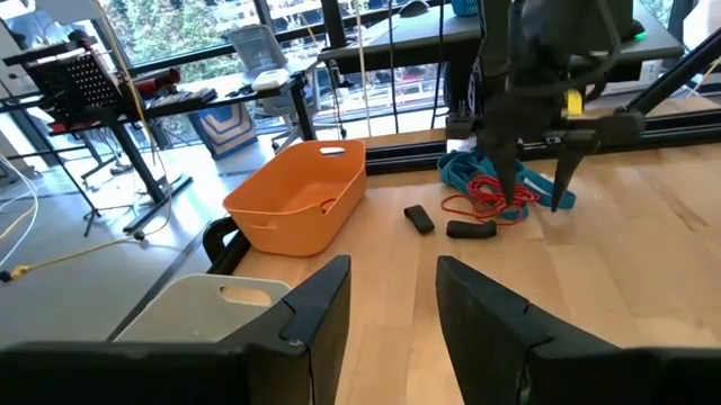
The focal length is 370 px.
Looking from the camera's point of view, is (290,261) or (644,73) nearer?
(290,261)

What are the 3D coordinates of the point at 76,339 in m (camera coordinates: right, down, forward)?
(-1.364, 0.632, 1.710)

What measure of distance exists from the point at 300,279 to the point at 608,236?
0.34 m

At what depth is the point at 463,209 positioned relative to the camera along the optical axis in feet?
1.57

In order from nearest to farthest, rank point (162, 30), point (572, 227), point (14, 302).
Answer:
point (572, 227) → point (14, 302) → point (162, 30)

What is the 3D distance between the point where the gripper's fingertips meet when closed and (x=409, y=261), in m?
0.31

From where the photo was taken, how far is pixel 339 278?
86 millimetres

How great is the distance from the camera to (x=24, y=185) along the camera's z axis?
3657 millimetres

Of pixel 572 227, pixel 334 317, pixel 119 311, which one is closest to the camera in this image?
pixel 334 317

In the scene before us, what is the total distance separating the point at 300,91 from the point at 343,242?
1762 mm

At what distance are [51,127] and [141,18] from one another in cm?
175.6

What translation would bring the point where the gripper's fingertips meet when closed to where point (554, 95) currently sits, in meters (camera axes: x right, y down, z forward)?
(0.148, -0.111, 0.190)

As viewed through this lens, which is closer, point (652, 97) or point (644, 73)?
point (652, 97)

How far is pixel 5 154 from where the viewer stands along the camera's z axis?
138.41 inches

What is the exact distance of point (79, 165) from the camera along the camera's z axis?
3.58 m

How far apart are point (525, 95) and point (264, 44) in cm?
272.3

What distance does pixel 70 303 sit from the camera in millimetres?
1969

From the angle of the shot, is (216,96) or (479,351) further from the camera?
(216,96)

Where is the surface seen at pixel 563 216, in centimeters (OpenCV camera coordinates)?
(23.4, 1.2, 42.4)

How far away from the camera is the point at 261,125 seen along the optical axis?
3529 mm

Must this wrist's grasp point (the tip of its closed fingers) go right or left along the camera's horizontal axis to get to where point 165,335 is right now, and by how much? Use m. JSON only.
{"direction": "left", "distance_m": 0.192}

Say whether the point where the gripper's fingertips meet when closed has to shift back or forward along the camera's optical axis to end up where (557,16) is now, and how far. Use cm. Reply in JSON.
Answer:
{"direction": "forward", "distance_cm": 16.7}

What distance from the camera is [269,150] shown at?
335.2 centimetres

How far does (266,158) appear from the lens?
3214mm

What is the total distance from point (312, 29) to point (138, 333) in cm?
295.9

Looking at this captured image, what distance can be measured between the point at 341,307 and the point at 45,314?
101.24 inches

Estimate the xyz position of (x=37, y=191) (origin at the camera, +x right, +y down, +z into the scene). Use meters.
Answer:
(-3.261, -0.142, 3.608)
